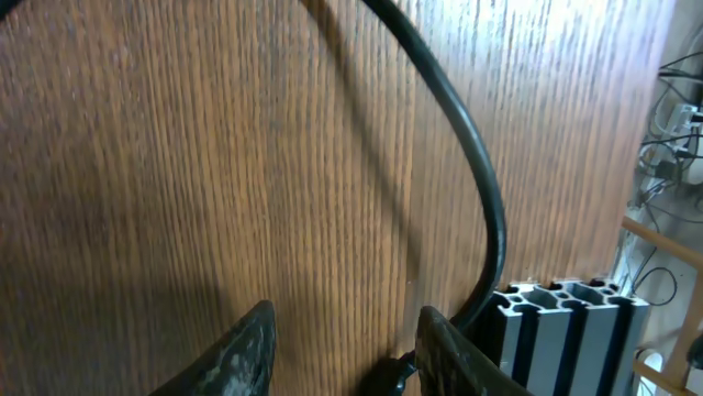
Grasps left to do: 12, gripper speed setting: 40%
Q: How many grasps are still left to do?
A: 12 grasps
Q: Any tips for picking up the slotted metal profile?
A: Grip it squarely across two opposite flat sides and watch for sharp cut edges at the end.
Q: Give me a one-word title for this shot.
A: Workbench
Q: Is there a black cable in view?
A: Yes, a thick black cable curves over the wooden surface.
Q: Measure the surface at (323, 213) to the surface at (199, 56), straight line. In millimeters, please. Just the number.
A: 64
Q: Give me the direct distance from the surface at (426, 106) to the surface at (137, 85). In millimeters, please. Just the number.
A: 92
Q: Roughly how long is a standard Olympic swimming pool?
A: An Olympic swimming pool is 50 metres long.
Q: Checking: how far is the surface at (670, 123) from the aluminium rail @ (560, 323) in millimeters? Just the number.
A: 1298
